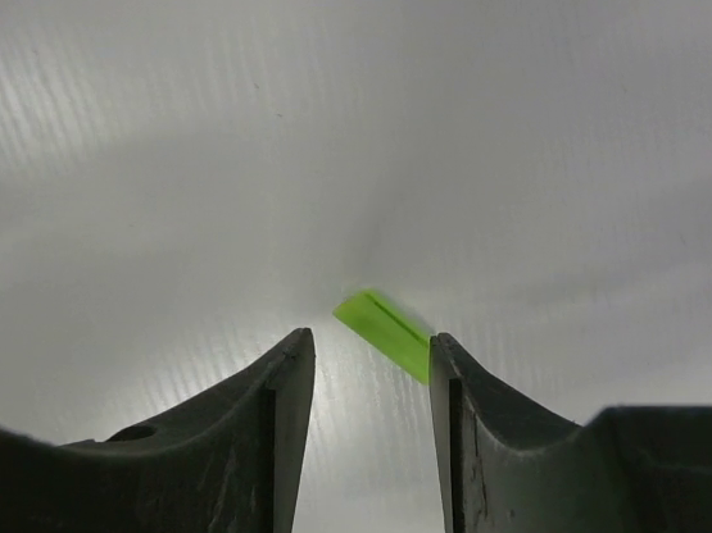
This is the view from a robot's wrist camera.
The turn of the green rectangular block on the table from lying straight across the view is 39 degrees.
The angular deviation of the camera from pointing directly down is 13 degrees.
